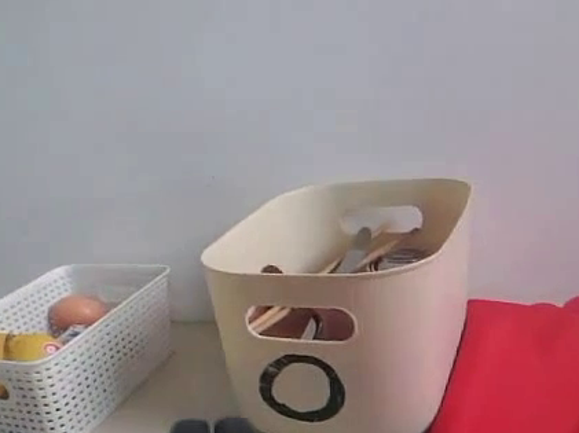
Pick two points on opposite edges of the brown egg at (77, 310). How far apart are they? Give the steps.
Real size: about 5.9 cm
Edges: (49, 316), (104, 305)
Size in the image = sqrt((104 - 49)^2 + (316 - 305)^2) = 56 px
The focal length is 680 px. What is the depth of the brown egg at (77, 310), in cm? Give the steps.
Depth = focal length * real size / size in the image = 680 * 5.9 / 56 = 71.6 cm
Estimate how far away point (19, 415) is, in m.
0.554
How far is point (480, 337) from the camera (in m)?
0.571
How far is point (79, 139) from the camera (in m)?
0.734
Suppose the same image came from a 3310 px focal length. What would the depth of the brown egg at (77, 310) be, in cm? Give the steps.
Depth = focal length * real size / size in the image = 3310 * 5.9 / 56 = 348.7 cm
